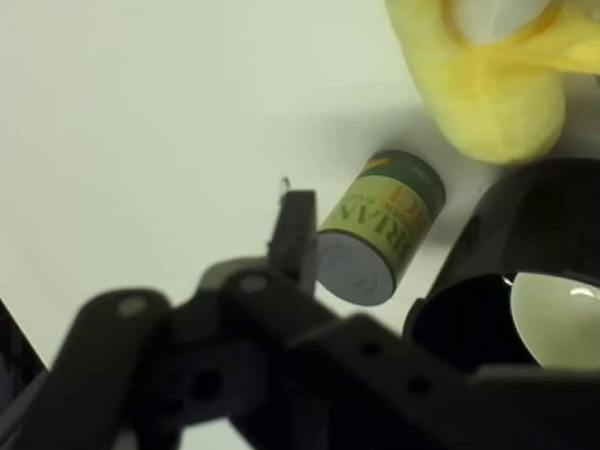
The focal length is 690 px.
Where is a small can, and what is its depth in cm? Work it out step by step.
Pixel: (378, 217)
Opposite edges: (336, 295), (416, 156)
Apparent size = sqrt((416 - 336)^2 + (295 - 156)^2) = 160 px
Physical size: about 7.2 cm
Depth = focal length * physical size / apparent size = 690 * 7.2 / 160 = 31.1 cm
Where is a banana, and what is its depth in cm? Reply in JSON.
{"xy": [496, 99], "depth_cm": 22.6}
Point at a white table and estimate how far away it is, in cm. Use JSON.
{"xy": [136, 21], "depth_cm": 35.5}
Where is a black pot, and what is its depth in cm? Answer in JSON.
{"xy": [562, 209], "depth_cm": 25.2}
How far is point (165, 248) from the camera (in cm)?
47.2
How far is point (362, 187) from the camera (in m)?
0.312
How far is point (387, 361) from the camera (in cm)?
9.0
